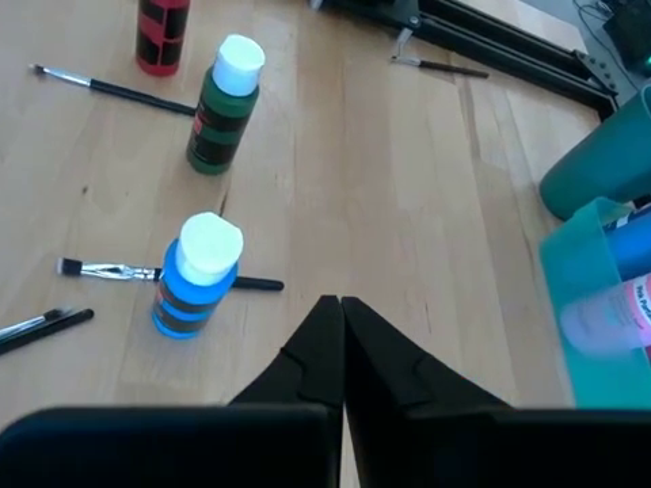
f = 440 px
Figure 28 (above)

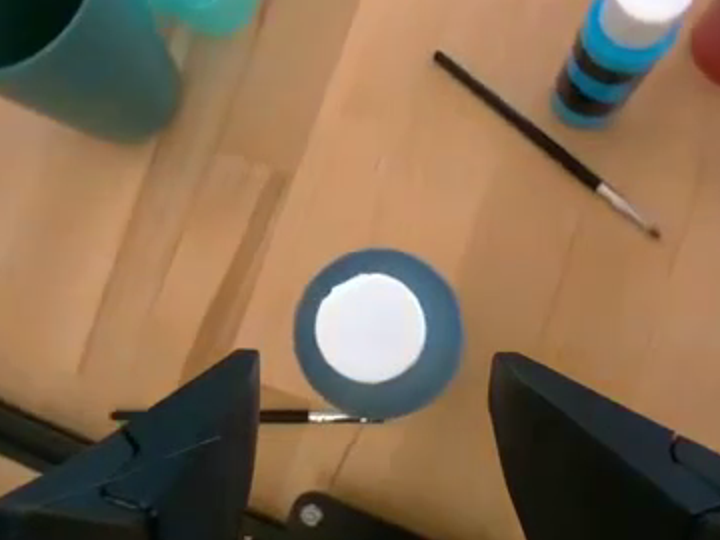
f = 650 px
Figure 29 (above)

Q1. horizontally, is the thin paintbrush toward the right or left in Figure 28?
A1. left

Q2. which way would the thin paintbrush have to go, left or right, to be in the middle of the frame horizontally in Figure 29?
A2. left

